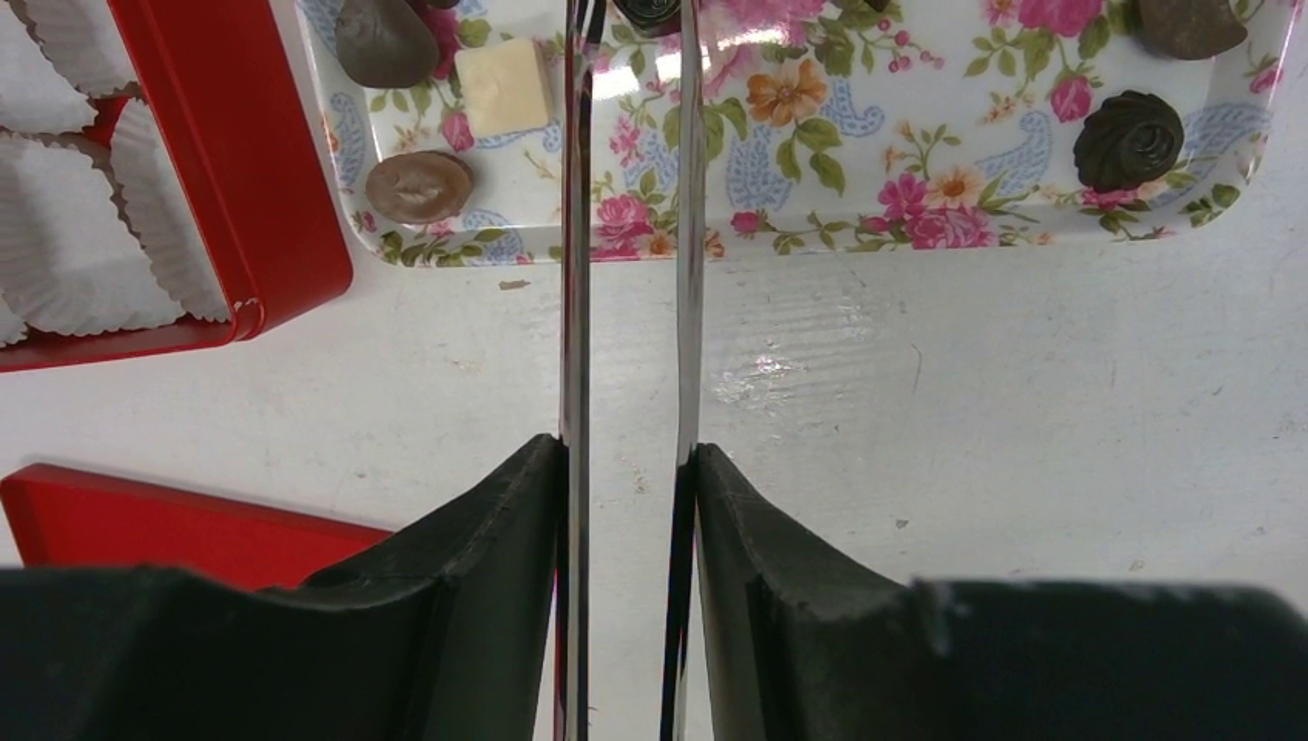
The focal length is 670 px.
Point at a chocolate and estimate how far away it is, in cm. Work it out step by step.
Location: (1132, 135)
Edges: (1109, 99), (1144, 183)
Apparent size = sqrt((1144 - 1109)**2 + (183 - 99)**2) = 91 px
Real size ~ 2.8 cm
Depth = focal length * real size / apparent size = 670 * 2.8 / 91 = 20.6 cm
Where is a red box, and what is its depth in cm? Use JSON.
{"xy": [205, 50], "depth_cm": 20.4}
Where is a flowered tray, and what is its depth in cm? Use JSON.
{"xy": [896, 116], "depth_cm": 21.6}
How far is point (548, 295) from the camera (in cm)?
26.2
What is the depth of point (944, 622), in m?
0.032
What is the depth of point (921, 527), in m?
0.276
